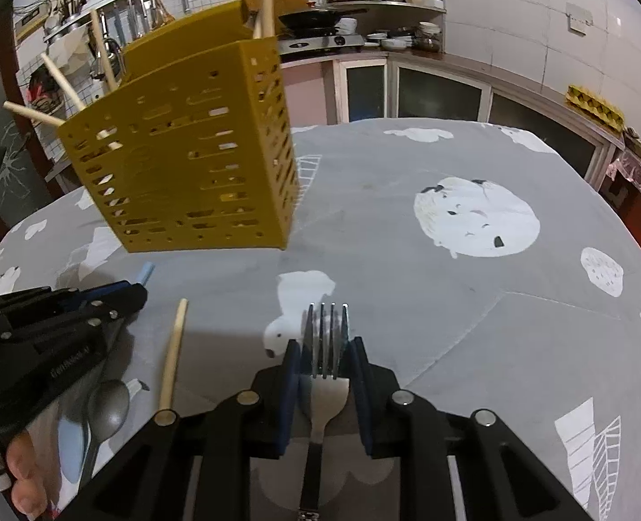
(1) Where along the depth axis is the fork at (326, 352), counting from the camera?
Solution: Around 11.9 centimeters.
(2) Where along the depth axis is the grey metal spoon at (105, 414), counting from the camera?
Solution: Around 10.6 centimeters.
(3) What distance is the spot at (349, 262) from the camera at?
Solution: Around 16.6 centimeters.
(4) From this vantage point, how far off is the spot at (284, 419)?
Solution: Around 7.2 centimeters.
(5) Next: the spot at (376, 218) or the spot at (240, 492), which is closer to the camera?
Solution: The spot at (240, 492).
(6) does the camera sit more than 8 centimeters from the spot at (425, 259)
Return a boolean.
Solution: True
